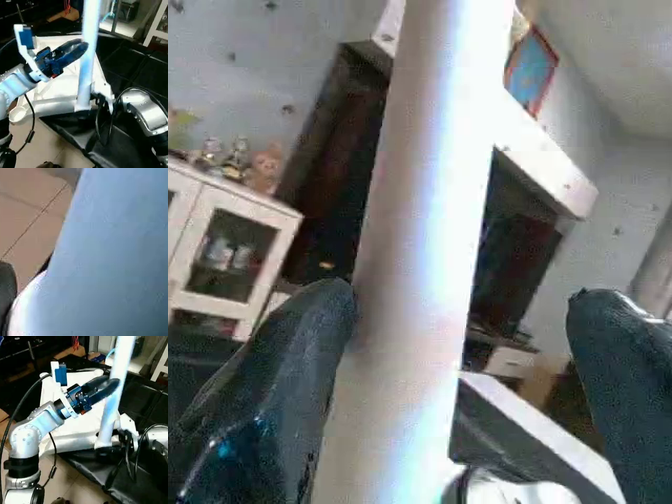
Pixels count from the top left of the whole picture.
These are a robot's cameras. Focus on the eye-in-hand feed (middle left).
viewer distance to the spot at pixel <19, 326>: 3.2 inches
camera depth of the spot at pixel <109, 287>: 2.2 inches
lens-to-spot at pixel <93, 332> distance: 2.5 inches
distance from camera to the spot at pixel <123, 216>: 2.0 inches
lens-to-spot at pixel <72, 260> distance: 2.5 inches
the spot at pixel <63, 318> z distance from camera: 2.7 inches
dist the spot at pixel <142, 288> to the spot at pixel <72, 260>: 0.6 inches
